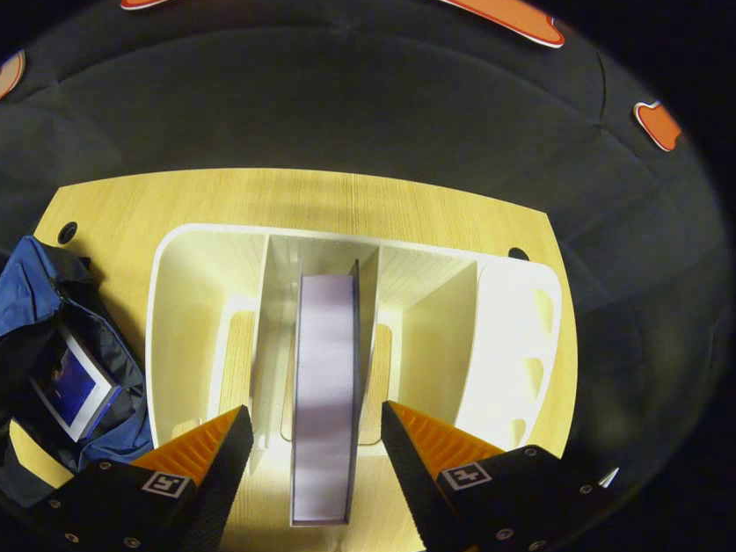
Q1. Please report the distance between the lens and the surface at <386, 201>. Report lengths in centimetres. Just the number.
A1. 44.5

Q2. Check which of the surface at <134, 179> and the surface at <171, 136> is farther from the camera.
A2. surface at <134, 179>

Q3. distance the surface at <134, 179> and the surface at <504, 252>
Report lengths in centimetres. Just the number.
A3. 70.0

